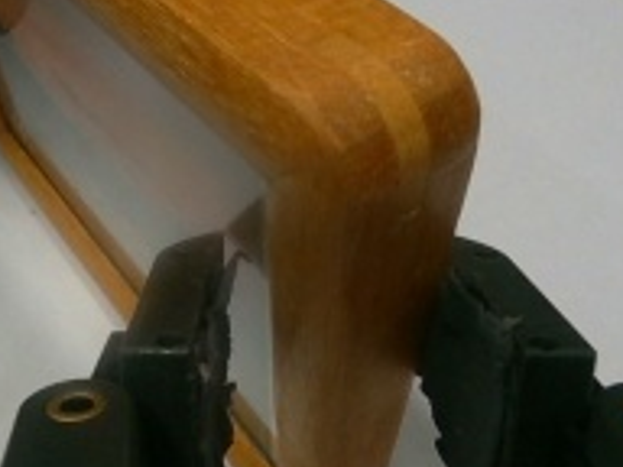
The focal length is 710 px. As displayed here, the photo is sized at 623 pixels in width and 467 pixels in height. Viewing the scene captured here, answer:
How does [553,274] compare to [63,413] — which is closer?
[63,413]

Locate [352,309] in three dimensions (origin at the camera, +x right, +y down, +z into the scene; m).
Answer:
(0.005, 0.009, 0.082)

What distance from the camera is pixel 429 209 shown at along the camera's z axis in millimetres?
81

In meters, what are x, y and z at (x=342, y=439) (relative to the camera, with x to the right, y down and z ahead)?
(0.004, 0.029, 0.100)

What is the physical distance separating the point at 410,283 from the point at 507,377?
0.055 ft

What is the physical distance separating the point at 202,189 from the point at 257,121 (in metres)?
0.025

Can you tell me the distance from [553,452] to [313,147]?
0.041 meters

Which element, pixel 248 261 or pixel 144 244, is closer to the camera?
pixel 248 261

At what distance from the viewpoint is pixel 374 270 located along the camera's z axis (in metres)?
0.080

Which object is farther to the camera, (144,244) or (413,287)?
(144,244)

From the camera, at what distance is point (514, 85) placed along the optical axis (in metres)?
0.289

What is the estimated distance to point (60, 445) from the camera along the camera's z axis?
63 mm

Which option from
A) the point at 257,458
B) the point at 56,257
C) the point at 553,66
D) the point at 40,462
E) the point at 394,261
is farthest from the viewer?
the point at 553,66

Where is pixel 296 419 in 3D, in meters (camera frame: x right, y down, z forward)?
(-0.002, 0.026, 0.097)

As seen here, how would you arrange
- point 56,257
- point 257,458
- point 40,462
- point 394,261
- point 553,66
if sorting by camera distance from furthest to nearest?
point 553,66 → point 56,257 → point 257,458 → point 394,261 → point 40,462

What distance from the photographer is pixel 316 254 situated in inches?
2.99

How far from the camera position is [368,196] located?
0.073 m

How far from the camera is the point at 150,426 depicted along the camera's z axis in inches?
2.88

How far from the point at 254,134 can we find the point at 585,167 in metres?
0.209

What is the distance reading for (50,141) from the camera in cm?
18.2

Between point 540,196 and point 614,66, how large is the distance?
0.099 metres

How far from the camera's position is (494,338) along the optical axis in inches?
3.11

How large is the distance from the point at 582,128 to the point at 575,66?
4.4 cm
